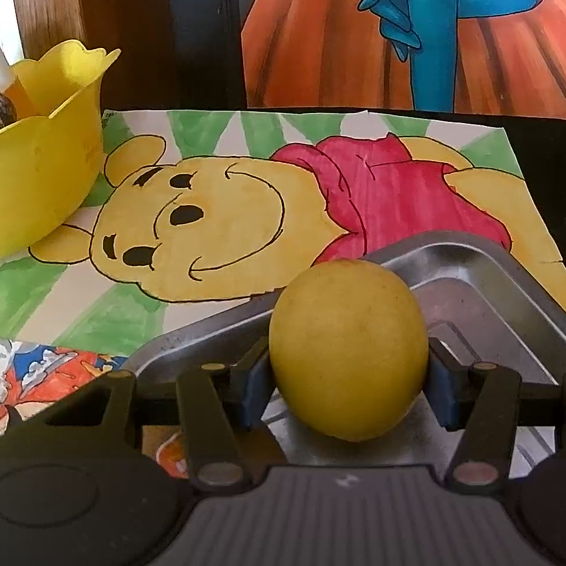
Prompt: In terms of depth, which comes first from the camera: the yellow round fruit at (349, 349) or the yellow bowl at (27, 177)? Tell me briefly.
Response: the yellow round fruit

Prompt: What gripper opening do I need for the yellow round fruit at (349, 349)? Tell me briefly.
Response: Best guess: 1.9 in.

